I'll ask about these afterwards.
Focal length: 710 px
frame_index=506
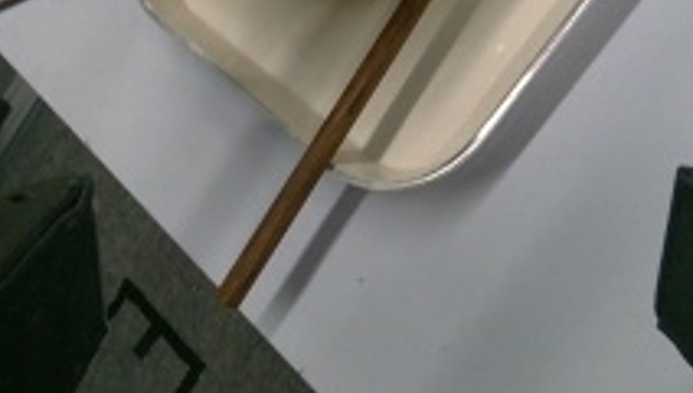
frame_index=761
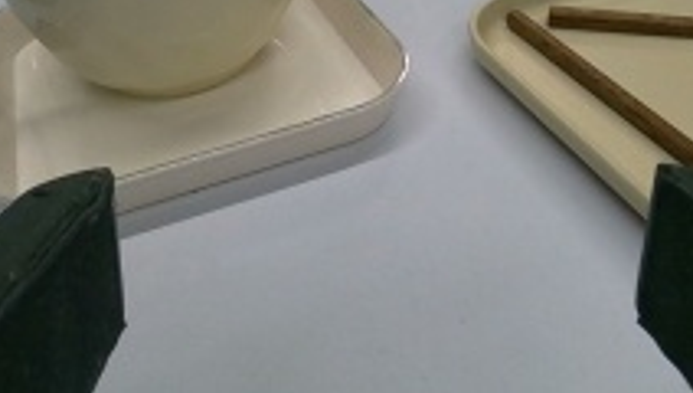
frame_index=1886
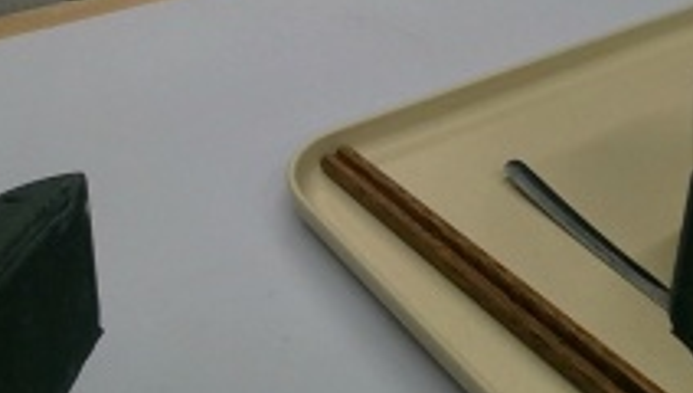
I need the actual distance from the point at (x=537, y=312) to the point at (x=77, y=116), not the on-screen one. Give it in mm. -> 217 millimetres
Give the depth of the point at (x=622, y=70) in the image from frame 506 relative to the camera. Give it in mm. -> 184 millimetres
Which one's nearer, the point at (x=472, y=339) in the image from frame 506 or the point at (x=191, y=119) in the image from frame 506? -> the point at (x=472, y=339) in the image from frame 506
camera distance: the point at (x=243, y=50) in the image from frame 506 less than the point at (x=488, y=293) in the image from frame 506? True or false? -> false
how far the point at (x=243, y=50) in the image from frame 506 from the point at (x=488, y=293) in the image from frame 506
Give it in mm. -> 113 millimetres
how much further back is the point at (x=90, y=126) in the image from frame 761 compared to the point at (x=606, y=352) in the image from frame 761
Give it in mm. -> 81 millimetres
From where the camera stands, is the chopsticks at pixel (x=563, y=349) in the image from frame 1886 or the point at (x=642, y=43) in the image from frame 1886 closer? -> the chopsticks at pixel (x=563, y=349) in the image from frame 1886
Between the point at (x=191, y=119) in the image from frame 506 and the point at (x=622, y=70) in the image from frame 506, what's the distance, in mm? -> 137 millimetres
